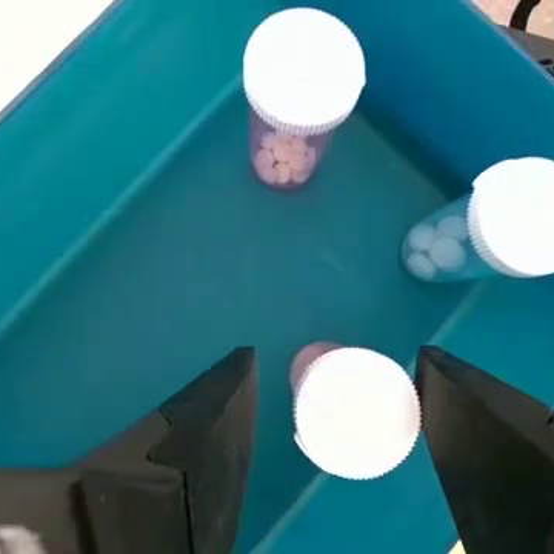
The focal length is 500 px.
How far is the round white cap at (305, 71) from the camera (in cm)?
10.8
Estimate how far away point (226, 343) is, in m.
0.163
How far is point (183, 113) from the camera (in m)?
0.158
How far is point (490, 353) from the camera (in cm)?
14.1
